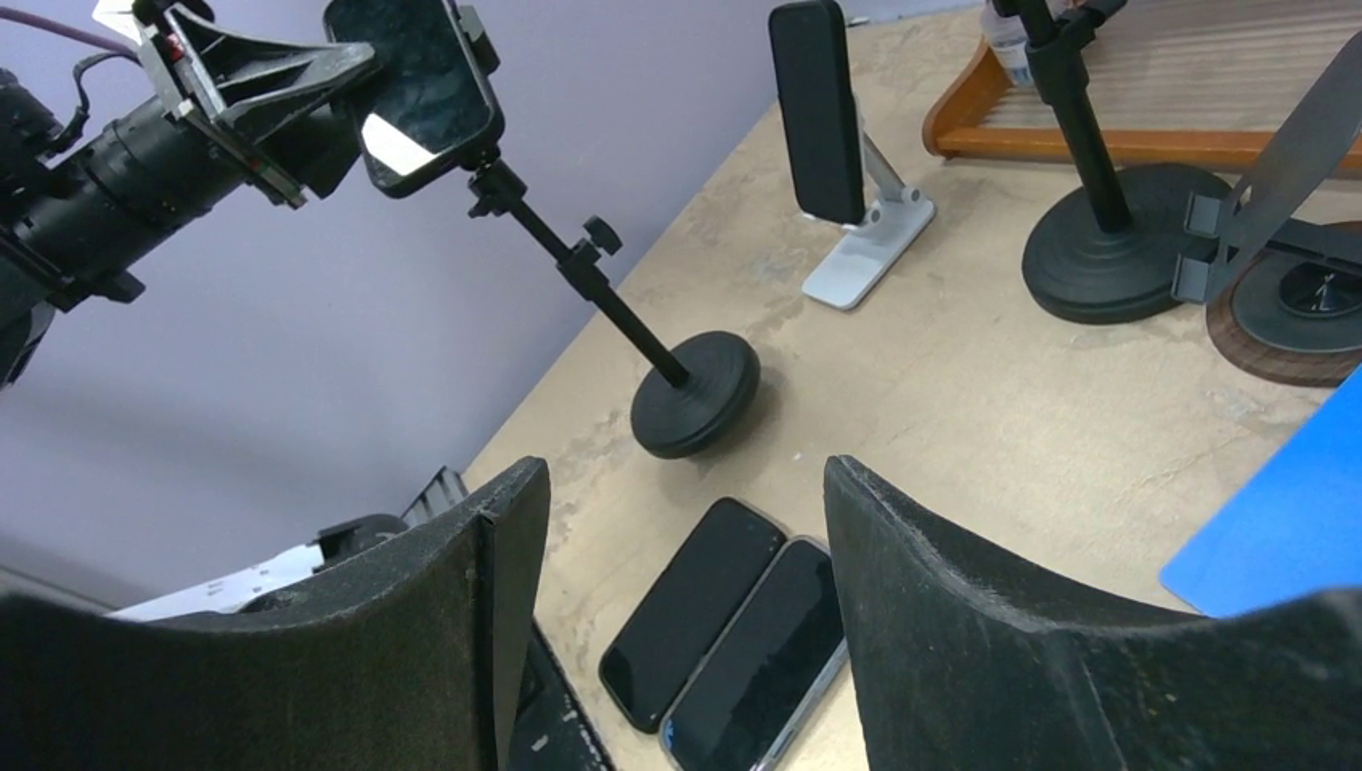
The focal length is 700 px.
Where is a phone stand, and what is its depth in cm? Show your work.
Pixel: (900, 212)
Endpoints: (846, 308), (897, 175)
Size in pixels = sqrt((897 - 846)**2 + (308 - 175)**2) = 142 px
True size ~ 11.0 cm
Depth = focal length * true size / size in pixels = 700 * 11.0 / 142 = 54.2 cm
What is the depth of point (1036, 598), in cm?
7.4
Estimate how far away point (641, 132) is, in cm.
80.9
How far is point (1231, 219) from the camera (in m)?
0.32
